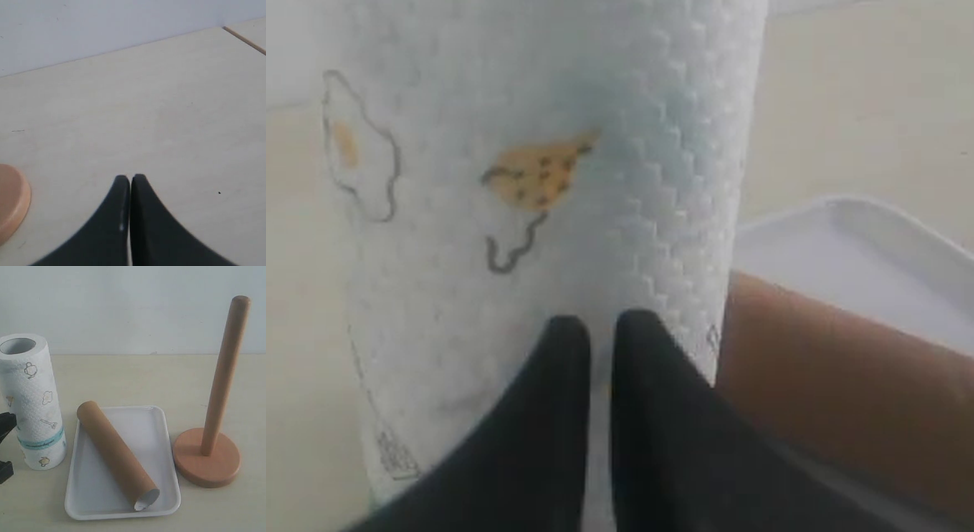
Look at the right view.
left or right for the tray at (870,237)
right
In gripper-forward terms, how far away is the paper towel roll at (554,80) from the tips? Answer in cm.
1.1
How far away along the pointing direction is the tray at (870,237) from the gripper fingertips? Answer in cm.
27.1
